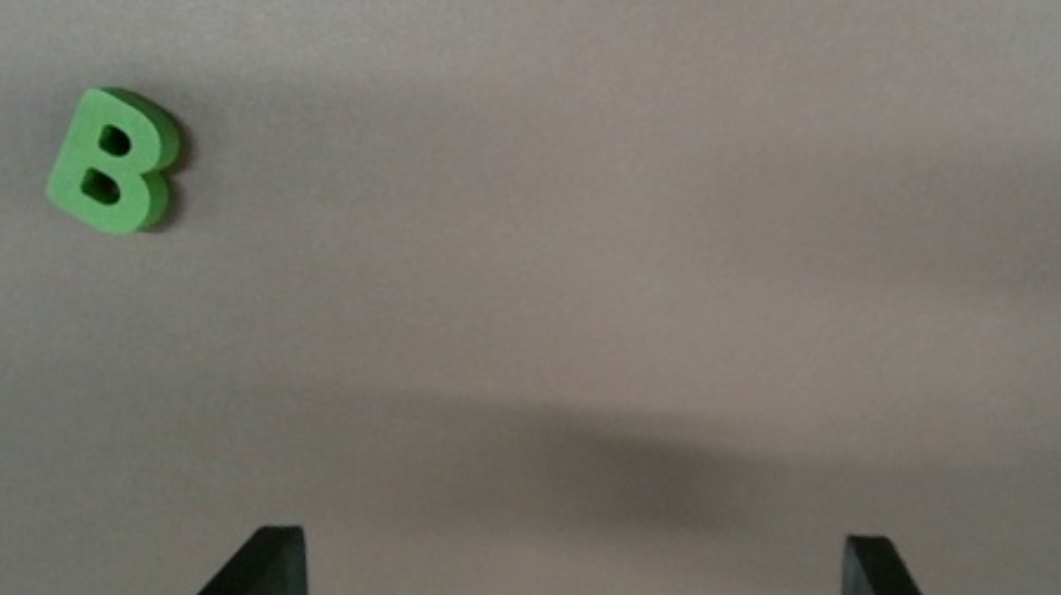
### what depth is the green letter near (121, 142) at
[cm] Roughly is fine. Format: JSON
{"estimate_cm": 22}

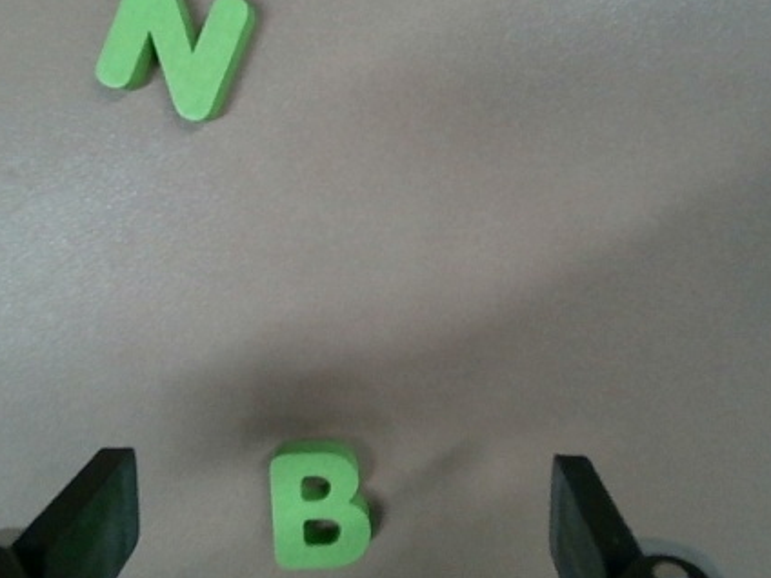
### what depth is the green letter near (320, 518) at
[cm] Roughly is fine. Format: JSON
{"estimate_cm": 18}

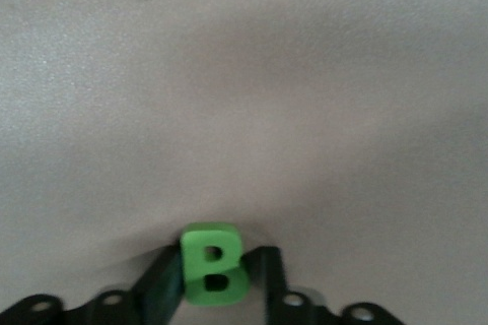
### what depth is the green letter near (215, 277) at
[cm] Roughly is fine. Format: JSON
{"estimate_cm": 15}

